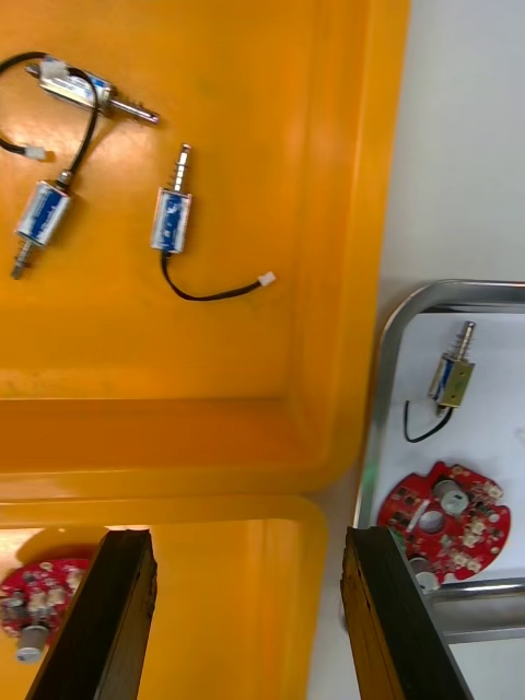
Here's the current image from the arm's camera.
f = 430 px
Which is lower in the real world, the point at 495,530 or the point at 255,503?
point at 495,530
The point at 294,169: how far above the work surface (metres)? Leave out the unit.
0.000
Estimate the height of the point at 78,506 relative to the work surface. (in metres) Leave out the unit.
0.066
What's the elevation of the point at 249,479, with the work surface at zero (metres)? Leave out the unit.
0.066
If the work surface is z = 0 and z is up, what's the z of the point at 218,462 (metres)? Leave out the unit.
0.062
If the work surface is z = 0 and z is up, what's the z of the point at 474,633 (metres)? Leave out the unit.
0.030
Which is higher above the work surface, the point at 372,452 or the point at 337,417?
point at 337,417
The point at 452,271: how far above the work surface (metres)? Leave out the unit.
0.000
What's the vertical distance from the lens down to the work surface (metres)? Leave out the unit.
0.241
